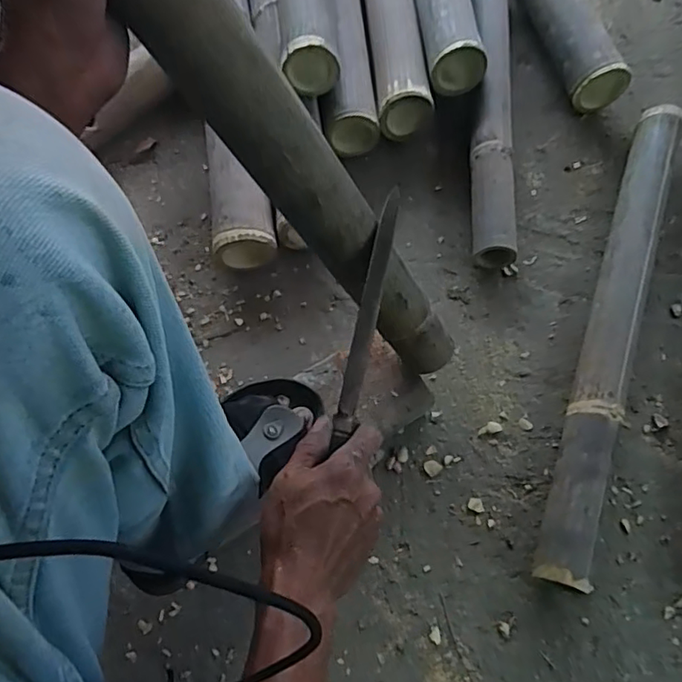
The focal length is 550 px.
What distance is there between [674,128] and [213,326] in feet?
2.368

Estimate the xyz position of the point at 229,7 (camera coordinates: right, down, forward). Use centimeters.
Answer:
(-6.8, -19.9, 35.2)

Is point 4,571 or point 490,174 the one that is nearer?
point 4,571

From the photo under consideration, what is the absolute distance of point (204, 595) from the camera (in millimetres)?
621

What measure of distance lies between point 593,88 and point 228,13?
2.484 ft

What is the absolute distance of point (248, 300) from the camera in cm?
79.3

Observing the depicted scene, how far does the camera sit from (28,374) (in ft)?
0.568

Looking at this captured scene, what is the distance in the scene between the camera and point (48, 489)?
21.3 cm

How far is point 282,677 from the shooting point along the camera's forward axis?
305mm

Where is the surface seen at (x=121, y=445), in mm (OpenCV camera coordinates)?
(-103, 49, 252)

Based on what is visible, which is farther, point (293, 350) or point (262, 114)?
point (293, 350)

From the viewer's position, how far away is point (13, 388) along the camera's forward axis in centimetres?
17.3

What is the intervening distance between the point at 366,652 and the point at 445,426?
289 mm

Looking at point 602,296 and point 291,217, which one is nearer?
point 291,217

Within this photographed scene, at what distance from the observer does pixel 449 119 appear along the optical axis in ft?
3.018

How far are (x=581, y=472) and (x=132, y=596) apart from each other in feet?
1.771

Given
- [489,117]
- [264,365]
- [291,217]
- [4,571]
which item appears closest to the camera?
[4,571]

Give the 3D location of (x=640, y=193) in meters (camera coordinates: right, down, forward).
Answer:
(0.417, -0.202, 0.817)

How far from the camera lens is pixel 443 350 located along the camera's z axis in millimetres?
652

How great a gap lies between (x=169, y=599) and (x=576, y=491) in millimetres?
486

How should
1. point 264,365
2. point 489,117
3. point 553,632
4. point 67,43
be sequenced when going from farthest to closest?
point 489,117
point 264,365
point 553,632
point 67,43

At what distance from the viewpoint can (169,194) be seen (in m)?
0.874

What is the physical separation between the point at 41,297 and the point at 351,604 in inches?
22.36
